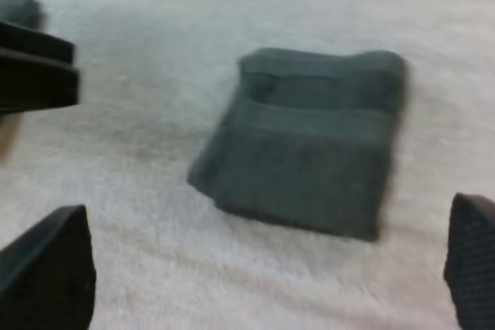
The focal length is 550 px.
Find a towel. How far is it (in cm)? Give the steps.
Location: (310, 143)
Edges: (279, 224), (314, 53)
Apparent size = √((314 − 279)² + (224 − 53)²) = 175 px
Physical size ≈ 14.9 cm
Depth = focal length × physical size / apparent size = 550 × 14.9 / 175 = 46.8 cm
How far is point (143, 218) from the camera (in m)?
0.474
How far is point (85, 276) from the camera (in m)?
0.106
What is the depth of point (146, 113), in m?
0.516
